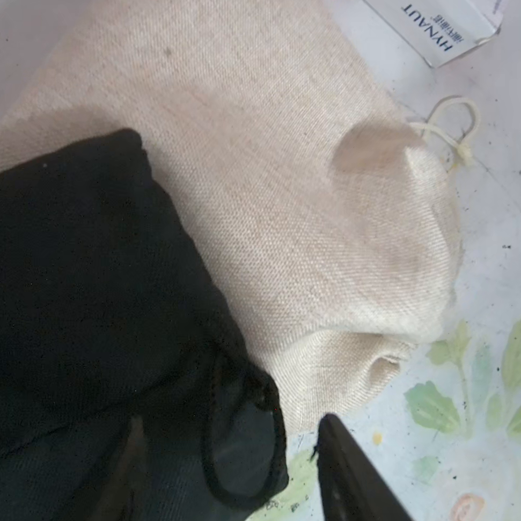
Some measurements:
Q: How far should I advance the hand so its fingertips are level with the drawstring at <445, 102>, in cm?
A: Approximately 20.6 cm.
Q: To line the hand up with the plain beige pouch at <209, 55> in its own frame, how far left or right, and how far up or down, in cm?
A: 1.0 cm left, then 8.3 cm up.
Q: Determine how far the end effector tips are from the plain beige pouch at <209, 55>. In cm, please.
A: Approximately 12.1 cm.
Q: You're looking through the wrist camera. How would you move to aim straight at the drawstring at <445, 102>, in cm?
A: 15.0 cm right, then 5.0 cm up.
